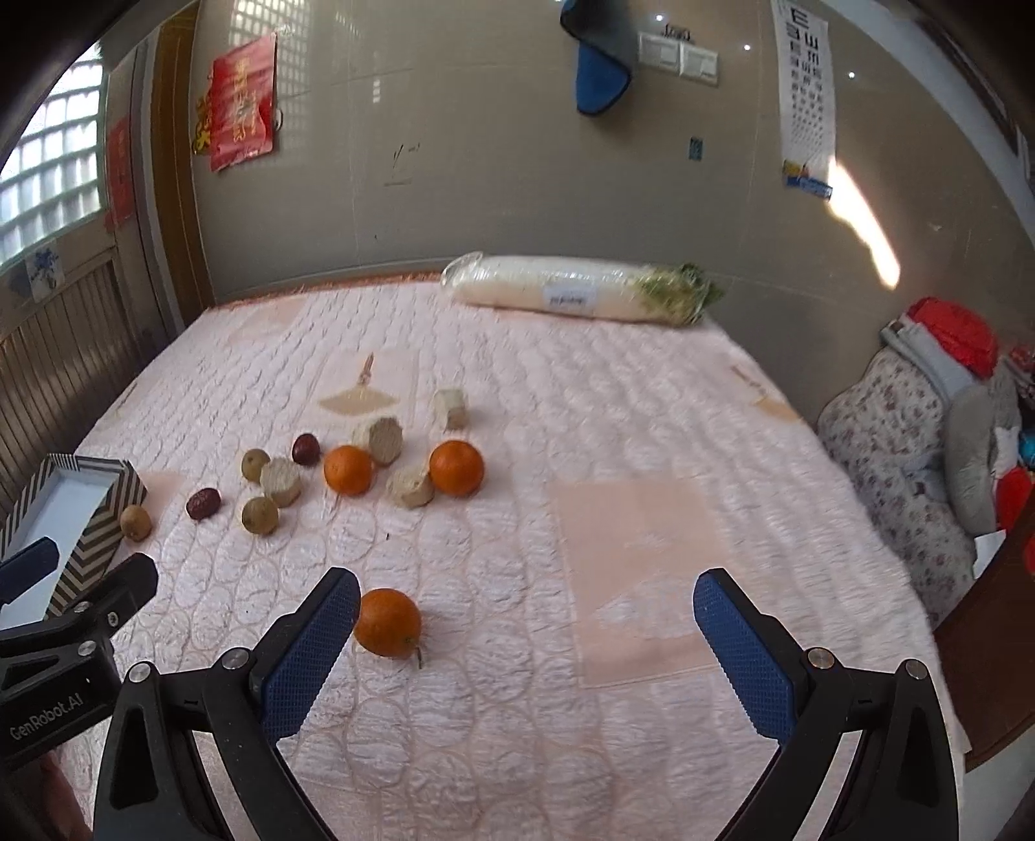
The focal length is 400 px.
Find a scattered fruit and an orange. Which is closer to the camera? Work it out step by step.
Scattered fruit: at (260, 518), depth ~ 20.4 cm
Orange: at (454, 465), depth ~ 23.4 cm
Comparison: 20.4 < 23.4
Closer: scattered fruit
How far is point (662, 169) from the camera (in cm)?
57.9
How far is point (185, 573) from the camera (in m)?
0.183
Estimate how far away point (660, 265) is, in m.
0.717
